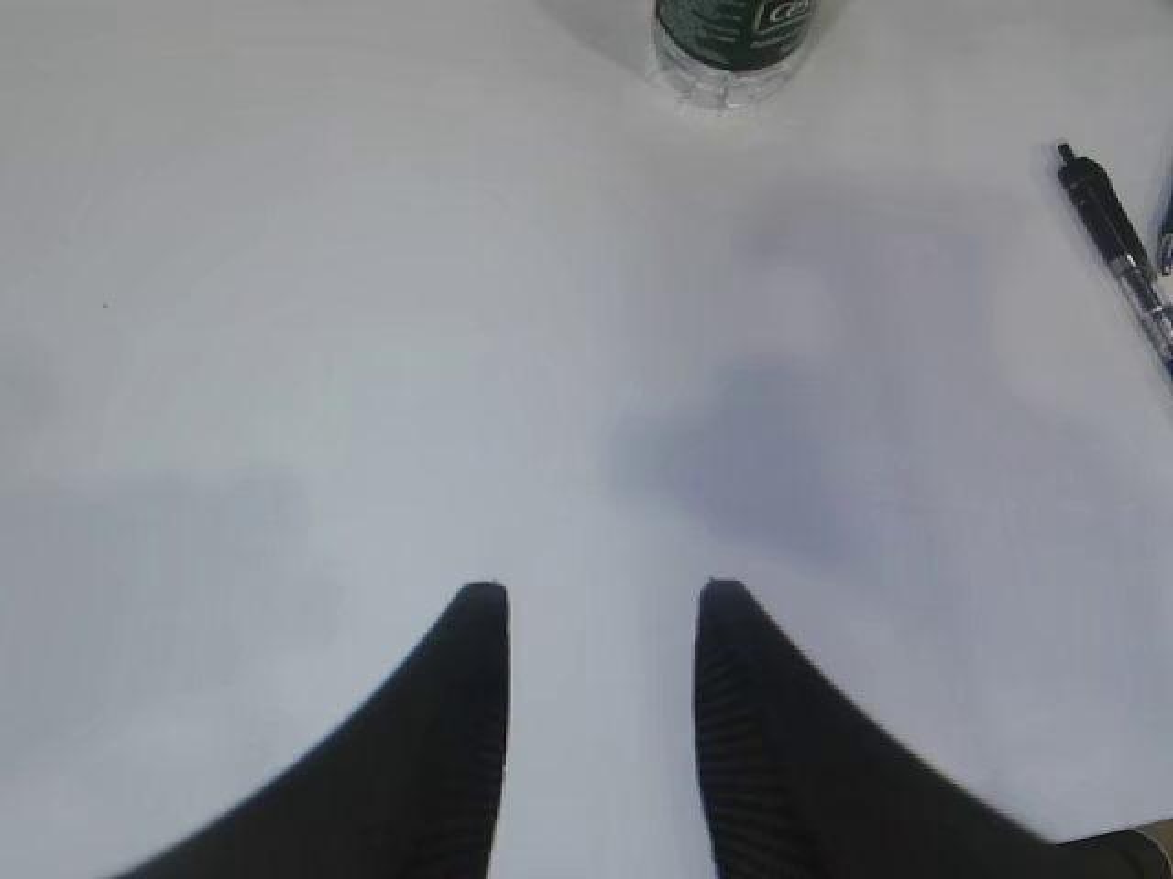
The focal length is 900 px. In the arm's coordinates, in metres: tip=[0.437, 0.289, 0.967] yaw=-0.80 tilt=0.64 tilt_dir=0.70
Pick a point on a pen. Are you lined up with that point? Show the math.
Pen: at (1118, 248)
Going straight down, the gripper lands at: (563, 654)
Gap right in the image: about 0.211 m
Gap up in the image: about 0.152 m
Image right, in the arm's axes = (cos(yaw), sin(yaw)) = (cos(-0.80), sin(-0.80)) = (0.697, -0.717)
Image up, in the arm's axes = (-sin(yaw), cos(yaw)) = (0.717, 0.697)
Move = gap right * image right + gap up * image up = 0.211 * (0.697, -0.717) + 0.152 * (0.717, 0.697) = (0.256, -0.045) m
Goal = tip + move = (0.437, 0.289) + (0.256, -0.045) = (0.693, 0.244) m
Length of the move = sqrt(0.256^2 + (-0.045)^2) = 0.260 m
Lined up (within 0.02 m)? 0.260 >= 0.02, so no
